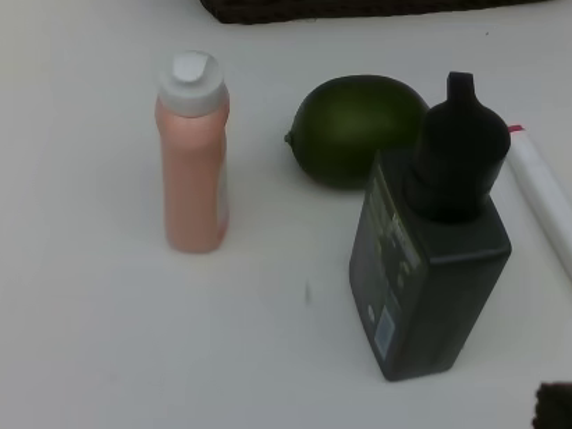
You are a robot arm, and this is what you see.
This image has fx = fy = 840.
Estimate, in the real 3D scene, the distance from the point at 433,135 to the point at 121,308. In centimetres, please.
roughly 18.8 centimetres
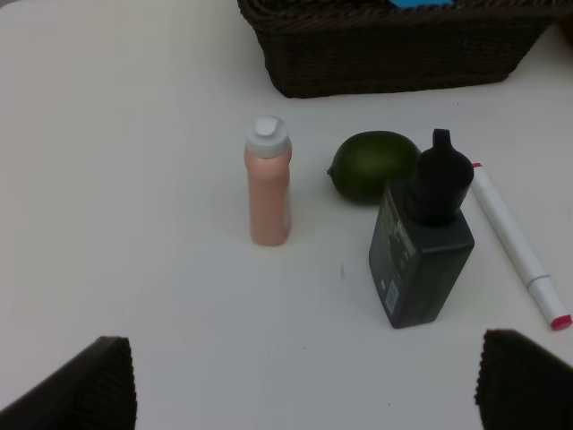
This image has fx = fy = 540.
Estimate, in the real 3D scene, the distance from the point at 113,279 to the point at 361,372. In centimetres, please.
roughly 19.6 centimetres
